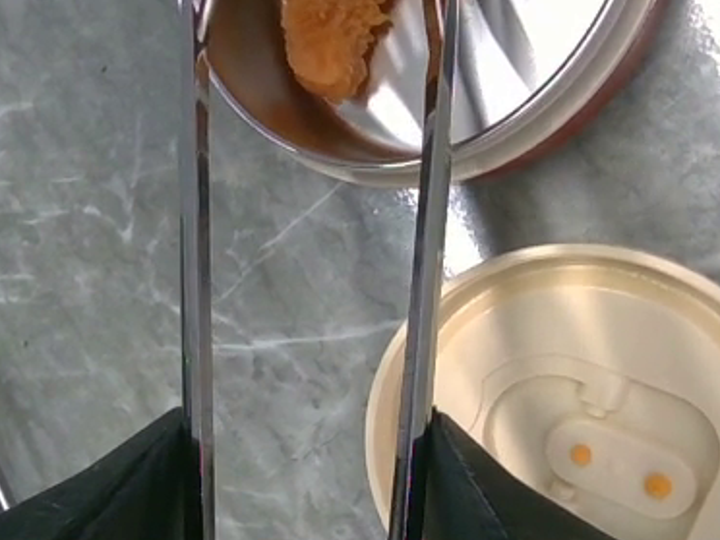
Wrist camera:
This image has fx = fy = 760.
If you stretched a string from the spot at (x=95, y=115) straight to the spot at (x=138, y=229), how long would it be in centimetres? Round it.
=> approx. 4 cm
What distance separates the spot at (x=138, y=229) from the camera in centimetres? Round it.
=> approx. 27 cm
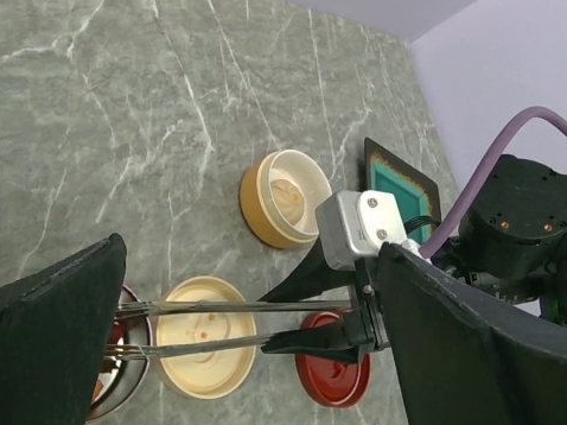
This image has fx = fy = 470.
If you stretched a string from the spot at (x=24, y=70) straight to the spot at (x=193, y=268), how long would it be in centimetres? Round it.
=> approx. 26 cm
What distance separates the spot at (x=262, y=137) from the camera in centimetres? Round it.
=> approx. 63 cm
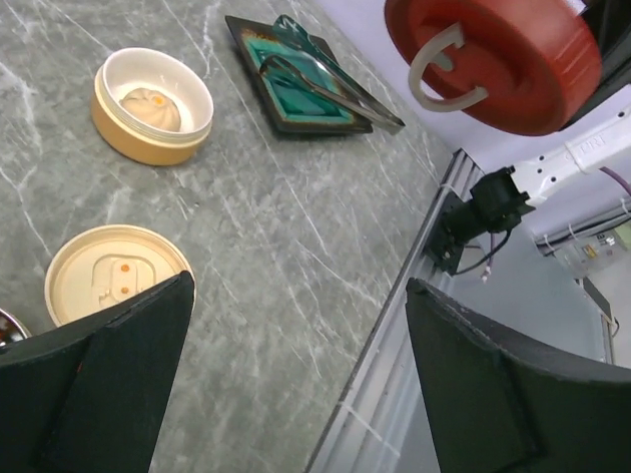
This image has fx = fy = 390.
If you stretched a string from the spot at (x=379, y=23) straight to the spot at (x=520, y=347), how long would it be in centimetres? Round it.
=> approx. 90 cm
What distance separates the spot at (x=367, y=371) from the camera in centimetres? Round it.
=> approx. 46 cm
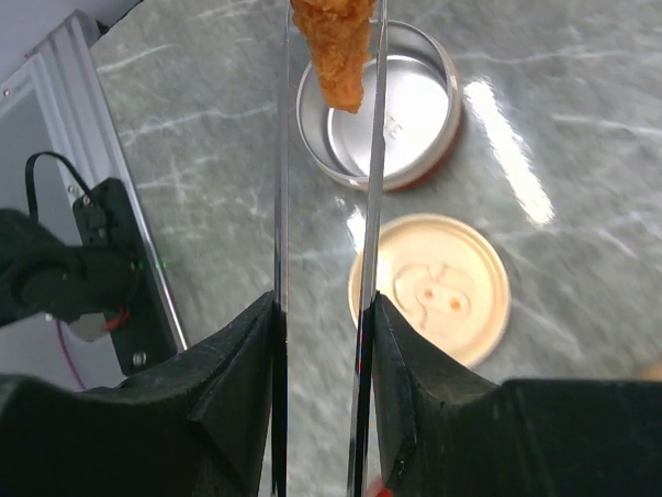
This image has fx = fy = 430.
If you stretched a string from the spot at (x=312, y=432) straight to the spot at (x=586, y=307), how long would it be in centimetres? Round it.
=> approx. 24 cm
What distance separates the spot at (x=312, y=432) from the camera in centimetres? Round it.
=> approx. 37 cm
